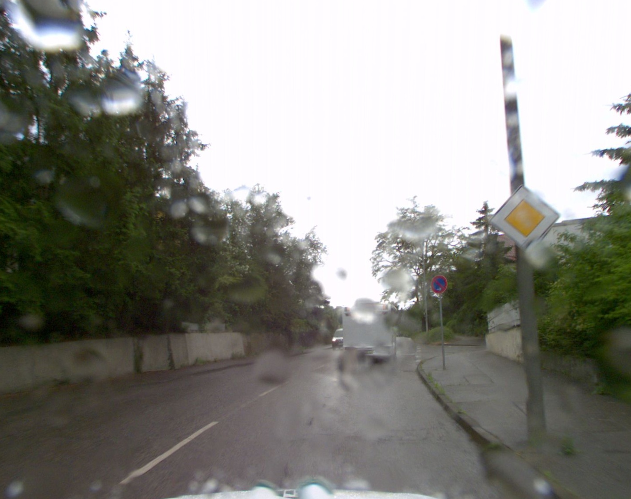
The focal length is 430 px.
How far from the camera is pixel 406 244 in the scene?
163 feet

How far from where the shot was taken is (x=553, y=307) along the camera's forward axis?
11140 mm

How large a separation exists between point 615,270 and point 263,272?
942 inches

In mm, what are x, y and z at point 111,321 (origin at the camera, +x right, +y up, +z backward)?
(-7004, -2395, -14052)

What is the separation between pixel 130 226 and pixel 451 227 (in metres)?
8.66

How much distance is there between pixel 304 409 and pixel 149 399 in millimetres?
4040

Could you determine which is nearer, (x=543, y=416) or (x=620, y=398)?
(x=543, y=416)

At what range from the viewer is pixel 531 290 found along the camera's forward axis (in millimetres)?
13307

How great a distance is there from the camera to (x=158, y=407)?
838 cm

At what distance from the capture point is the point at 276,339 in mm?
30946

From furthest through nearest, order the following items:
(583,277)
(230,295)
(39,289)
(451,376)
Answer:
1. (230,295)
2. (451,376)
3. (39,289)
4. (583,277)

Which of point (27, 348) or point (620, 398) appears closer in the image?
point (620, 398)

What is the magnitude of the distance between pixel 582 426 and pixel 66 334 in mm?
13045

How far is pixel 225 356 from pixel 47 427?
15926mm

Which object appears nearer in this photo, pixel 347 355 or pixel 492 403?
pixel 492 403

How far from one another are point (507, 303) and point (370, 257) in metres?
36.8

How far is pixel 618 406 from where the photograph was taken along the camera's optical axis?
6.77 meters

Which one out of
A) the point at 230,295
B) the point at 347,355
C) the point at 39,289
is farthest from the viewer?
the point at 230,295

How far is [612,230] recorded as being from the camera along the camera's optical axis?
8367 mm

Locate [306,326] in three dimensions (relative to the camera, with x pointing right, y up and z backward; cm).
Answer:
(-96, -747, -4174)

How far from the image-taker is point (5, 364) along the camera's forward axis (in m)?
9.60

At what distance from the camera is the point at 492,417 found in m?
6.48

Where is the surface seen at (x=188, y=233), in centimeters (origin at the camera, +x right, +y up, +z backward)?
(-538, 61, -1808)
